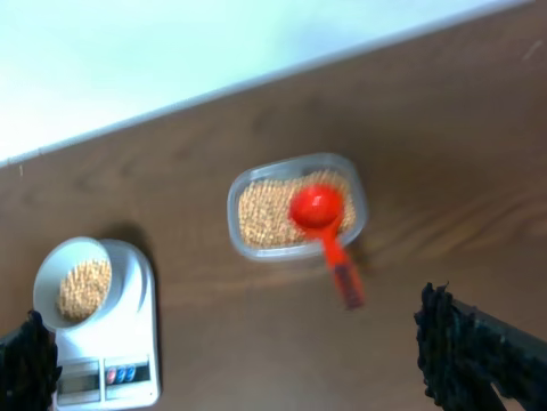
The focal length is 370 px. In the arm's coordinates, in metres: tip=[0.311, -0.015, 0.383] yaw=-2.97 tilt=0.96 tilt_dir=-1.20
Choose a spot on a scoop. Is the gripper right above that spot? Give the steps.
Scoop: pixel (318, 203)
Going straight down, the gripper lands at: (315, 393)
Gap right in the image: about 0.029 m
Gap up in the image: about 0.207 m
Image right, in the arm's axes = (cos(yaw), sin(yaw)) = (cos(-2.97), sin(-2.97)) = (-0.985, -0.171)
Image up, in the arm's axes = (-sin(yaw), cos(yaw)) = (0.171, -0.985)
Move = gap right * image right + gap up * image up = 0.029 * (-0.985, -0.171) + 0.207 * (0.171, -0.985) = (0.007, -0.209) m
Goal = tip + move = (0.311, -0.015) + (0.007, -0.209) = (0.318, -0.224) m
Distance to move = sqrt(0.007^2 + (-0.209)^2) = 0.209 m
Lined up (within 0.02 m)? 0.209 >= 0.02, so no
